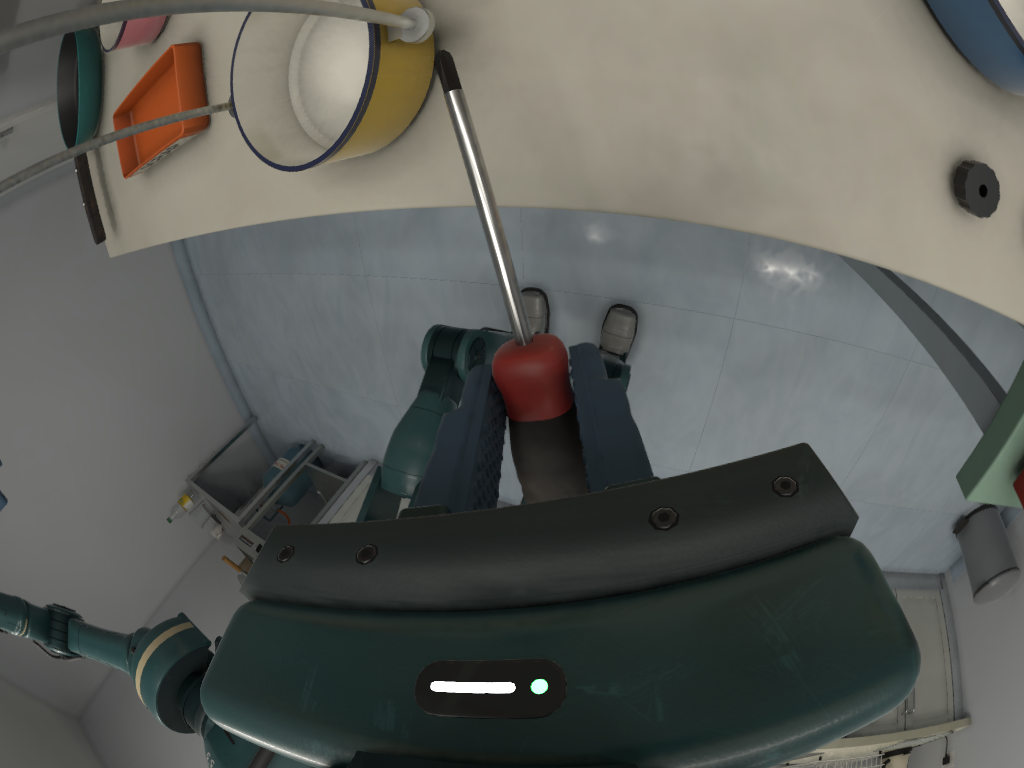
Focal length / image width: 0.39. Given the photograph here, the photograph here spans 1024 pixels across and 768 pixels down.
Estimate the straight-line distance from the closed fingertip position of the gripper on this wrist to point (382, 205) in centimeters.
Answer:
16.2

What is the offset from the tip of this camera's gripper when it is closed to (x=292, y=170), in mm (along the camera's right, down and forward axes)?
(-127, -111, 20)

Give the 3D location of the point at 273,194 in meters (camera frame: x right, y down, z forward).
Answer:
(-0.187, -0.148, 0.254)

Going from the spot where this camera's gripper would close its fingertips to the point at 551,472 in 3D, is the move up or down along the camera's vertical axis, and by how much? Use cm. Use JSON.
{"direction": "down", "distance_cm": 3.5}

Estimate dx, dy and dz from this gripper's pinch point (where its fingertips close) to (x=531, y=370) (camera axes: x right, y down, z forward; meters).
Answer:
(-0.003, -0.002, -0.024)

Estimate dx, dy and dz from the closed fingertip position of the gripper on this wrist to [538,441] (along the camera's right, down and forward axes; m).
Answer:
(0.000, 0.023, -0.012)

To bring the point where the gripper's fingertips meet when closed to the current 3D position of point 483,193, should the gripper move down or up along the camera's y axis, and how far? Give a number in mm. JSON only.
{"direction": "up", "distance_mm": 55}

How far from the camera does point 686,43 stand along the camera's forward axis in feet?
0.399

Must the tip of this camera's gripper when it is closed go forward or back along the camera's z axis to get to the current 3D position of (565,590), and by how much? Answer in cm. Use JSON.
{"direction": "back", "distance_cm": 10.3}

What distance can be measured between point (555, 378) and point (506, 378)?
0.016 meters

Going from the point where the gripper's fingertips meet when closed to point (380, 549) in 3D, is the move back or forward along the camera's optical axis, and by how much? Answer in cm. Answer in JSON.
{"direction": "back", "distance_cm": 8.8}

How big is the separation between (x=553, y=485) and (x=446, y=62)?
0.150 metres

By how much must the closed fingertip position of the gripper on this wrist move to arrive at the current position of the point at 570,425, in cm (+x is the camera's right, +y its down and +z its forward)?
(1.1, 1.7, -1.3)

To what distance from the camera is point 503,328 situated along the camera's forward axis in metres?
1.261

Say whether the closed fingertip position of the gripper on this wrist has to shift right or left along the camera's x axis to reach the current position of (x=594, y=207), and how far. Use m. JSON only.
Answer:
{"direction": "right", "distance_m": 0.032}

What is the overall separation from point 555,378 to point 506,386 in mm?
17

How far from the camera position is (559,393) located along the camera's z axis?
0.134 metres

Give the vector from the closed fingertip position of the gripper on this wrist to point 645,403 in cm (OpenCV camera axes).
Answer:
(40.9, 6.4, 106.7)

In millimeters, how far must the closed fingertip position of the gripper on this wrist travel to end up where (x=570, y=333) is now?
1052

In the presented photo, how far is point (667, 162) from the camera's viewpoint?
16.0 cm
